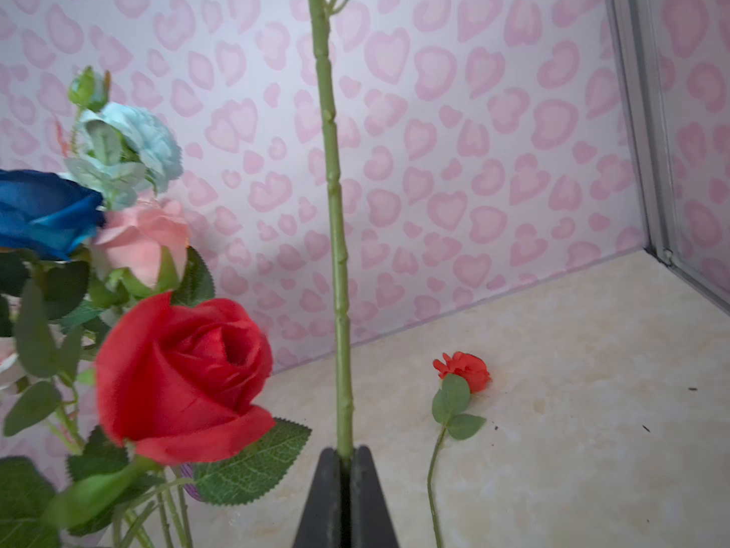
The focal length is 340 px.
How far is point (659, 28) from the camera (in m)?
0.439
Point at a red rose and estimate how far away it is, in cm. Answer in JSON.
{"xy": [182, 362], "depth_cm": 10.9}
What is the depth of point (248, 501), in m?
0.164
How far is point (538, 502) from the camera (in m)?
0.365
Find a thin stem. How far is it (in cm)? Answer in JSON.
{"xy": [443, 427], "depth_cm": 48.1}
